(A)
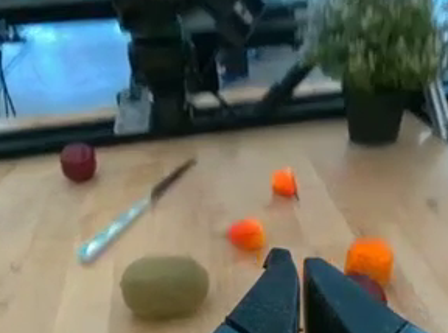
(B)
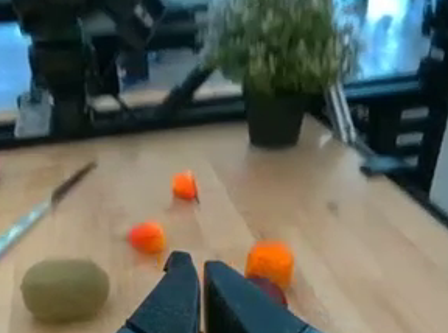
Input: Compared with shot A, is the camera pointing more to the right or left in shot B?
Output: right
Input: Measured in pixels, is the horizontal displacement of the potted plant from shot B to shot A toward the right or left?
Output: right
